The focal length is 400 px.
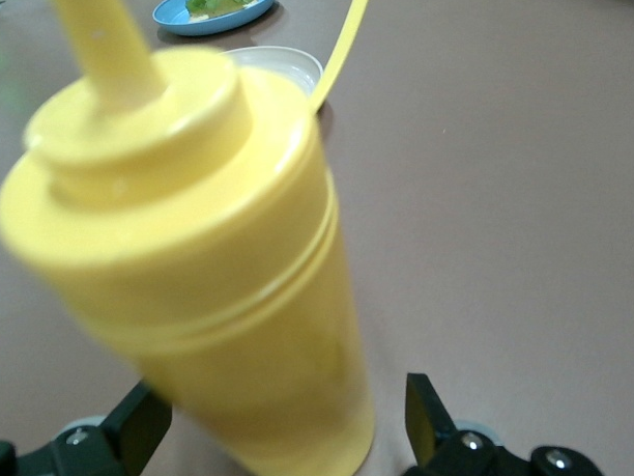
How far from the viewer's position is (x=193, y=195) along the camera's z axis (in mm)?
62

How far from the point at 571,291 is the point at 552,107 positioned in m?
0.183

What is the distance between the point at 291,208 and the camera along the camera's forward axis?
0.067 metres

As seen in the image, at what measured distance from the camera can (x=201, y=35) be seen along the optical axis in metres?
0.578

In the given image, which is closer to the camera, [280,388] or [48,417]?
[280,388]

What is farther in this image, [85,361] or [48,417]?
[85,361]

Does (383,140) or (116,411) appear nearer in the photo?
(116,411)

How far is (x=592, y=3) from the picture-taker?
0.437 meters

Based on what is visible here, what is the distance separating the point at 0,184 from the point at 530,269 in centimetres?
47.5

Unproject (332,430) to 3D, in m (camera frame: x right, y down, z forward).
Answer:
(0.005, 0.065, 0.135)

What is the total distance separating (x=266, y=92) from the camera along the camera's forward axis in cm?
7.8

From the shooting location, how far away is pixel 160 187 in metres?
0.062

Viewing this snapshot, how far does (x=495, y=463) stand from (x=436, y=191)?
0.209 m

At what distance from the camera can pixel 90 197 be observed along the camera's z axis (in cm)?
6.2

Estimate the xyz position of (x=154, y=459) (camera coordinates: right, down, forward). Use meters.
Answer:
(-0.080, 0.109, 0.196)

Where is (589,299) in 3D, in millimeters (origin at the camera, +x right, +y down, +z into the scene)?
(145, 32, 210)

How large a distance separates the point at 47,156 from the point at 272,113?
0.121 feet

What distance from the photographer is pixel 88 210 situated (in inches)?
2.46

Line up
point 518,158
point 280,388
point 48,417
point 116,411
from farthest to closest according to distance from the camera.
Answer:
1. point 518,158
2. point 48,417
3. point 116,411
4. point 280,388

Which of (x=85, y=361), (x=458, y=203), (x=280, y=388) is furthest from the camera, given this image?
(x=458, y=203)

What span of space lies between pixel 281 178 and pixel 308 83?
0.374 meters

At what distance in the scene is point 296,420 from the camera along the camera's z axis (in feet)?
0.374

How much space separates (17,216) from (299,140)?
0.048m
